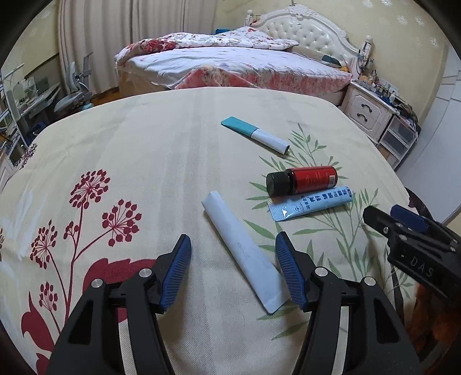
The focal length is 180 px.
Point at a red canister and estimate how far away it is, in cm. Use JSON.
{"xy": [292, 181], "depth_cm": 14.3}
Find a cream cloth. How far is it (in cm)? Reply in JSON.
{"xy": [157, 151], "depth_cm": 18.0}
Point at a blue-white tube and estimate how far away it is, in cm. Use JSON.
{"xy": [285, 207], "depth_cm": 14.5}
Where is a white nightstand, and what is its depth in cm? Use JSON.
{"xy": [362, 106], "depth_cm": 119.7}
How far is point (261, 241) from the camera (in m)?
0.127
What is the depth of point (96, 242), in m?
0.110
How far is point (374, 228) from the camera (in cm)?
11.8
